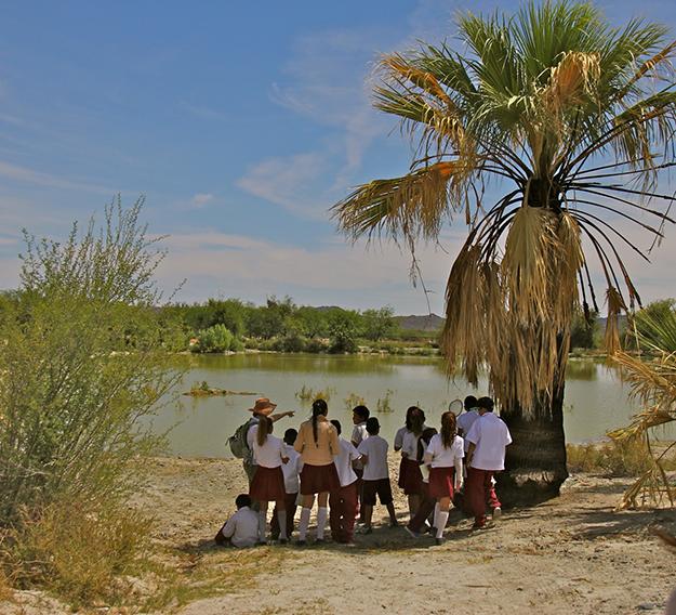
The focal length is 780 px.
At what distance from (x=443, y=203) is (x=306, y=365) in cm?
4188

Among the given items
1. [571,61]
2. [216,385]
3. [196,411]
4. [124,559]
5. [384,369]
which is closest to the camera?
[124,559]

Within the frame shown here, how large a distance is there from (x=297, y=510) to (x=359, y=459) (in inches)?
104

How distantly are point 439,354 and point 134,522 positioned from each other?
14.5 ft

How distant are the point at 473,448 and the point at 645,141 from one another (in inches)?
162

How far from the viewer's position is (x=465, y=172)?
8945 mm

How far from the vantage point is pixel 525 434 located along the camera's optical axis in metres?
9.40

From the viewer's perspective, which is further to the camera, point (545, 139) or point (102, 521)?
point (545, 139)

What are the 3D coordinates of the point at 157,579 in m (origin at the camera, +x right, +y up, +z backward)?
(-1.42, -2.14, -6.14)

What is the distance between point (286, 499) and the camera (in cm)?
840

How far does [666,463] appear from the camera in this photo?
1284 centimetres

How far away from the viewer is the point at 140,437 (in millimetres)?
6879

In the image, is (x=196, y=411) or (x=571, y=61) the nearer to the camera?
(x=571, y=61)

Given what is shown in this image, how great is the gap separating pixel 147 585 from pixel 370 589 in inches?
66.7

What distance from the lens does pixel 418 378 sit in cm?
4203

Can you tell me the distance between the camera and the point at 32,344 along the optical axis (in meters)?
6.23

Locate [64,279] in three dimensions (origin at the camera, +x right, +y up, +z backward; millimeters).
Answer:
(-2294, 231, -6562)

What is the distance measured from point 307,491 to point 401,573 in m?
1.80

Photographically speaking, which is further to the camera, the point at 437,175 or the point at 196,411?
the point at 196,411

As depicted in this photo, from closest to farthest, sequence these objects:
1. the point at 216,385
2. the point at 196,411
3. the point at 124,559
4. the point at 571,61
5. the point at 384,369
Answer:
the point at 124,559 → the point at 571,61 → the point at 196,411 → the point at 216,385 → the point at 384,369

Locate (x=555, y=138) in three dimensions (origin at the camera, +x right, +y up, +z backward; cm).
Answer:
(246, 191, -885)

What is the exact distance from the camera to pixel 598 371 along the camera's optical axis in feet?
170

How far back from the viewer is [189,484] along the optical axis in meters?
12.2
